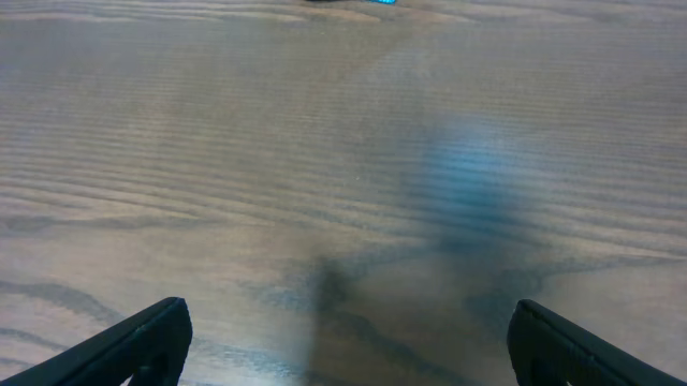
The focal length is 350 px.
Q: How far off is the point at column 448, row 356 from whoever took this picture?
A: 16.7 cm.
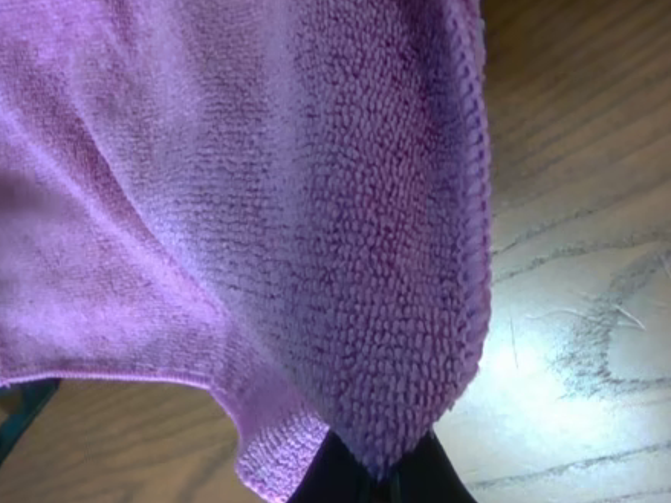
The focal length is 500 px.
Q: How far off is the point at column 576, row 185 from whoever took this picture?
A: 14.8 cm.
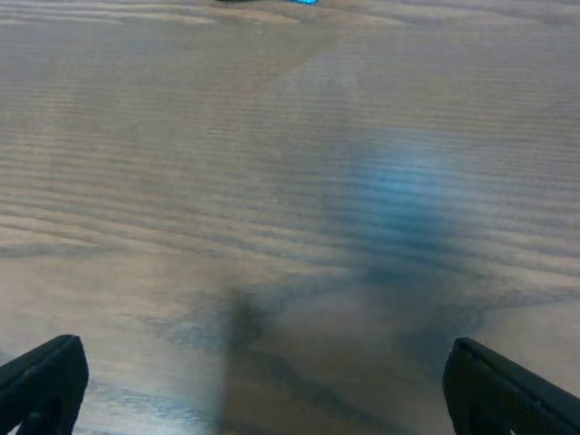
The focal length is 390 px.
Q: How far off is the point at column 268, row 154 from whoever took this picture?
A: 22.8 cm.
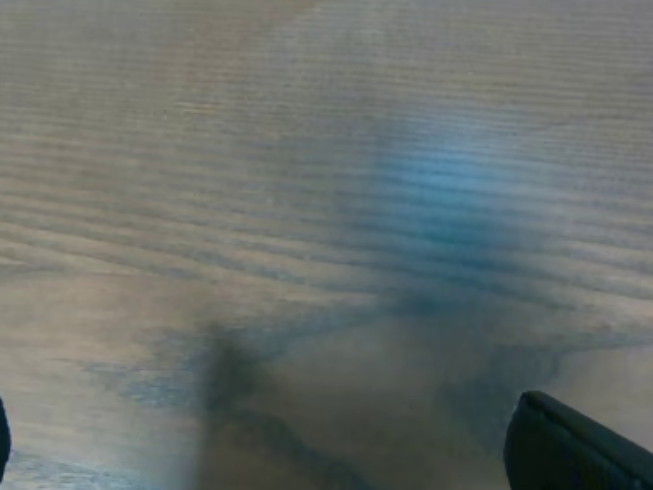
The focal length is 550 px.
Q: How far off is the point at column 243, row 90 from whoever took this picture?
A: 23.6 cm.
